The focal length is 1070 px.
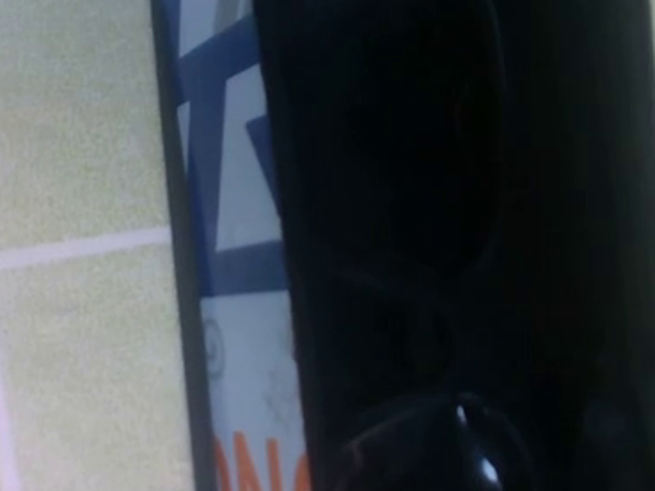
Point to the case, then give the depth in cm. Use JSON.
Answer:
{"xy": [215, 327], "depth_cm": 16.0}

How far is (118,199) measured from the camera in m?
0.177

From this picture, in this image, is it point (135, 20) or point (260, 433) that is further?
point (135, 20)

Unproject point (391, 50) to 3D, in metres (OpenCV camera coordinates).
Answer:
(0.010, -0.030, 0.165)

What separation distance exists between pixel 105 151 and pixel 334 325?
50mm

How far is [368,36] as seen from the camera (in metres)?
0.164

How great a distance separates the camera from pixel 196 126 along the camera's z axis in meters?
0.166

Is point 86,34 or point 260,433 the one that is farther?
point 86,34

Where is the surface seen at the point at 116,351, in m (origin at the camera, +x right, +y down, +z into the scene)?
(-0.034, 0.017, 0.174)

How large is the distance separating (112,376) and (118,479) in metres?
0.016

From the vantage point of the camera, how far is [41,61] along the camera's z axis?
17.2 centimetres

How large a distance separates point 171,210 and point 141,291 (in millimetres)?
15

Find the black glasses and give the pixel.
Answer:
(400, 199)

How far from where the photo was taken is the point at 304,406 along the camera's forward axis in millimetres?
139

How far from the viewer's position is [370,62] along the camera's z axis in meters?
0.165

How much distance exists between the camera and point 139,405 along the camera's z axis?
0.175 m

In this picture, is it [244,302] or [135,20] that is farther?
[135,20]

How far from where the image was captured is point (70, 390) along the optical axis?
170 mm

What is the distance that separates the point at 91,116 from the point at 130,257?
24mm
